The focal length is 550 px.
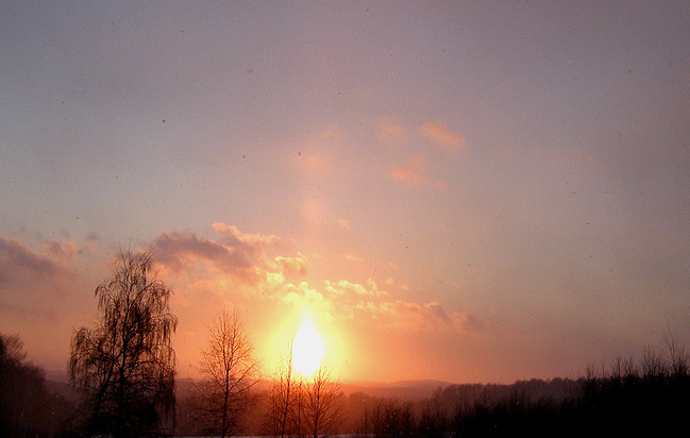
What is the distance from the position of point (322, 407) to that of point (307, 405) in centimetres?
105

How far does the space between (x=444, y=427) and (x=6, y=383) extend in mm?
41113

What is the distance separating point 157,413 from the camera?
20575 millimetres

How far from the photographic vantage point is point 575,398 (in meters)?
30.4

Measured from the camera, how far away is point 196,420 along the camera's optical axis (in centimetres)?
2846

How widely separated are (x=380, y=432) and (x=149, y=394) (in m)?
21.1

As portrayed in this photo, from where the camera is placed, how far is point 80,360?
783 inches

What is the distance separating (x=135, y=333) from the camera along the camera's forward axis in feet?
69.0

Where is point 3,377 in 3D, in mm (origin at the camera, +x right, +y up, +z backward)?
(-30969, -14497, -46617)

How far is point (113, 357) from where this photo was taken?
20360 millimetres

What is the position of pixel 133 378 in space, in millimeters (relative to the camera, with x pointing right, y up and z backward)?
(-8209, -6248, -20326)

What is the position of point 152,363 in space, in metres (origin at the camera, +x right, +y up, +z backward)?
(-7.65, -5.77, -20.94)

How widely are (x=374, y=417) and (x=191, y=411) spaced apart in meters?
15.6

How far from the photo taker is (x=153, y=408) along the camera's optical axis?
20.2 m

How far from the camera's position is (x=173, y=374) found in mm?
21192

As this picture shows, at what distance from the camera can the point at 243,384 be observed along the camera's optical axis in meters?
30.0

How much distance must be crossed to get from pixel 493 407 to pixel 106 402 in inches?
1011
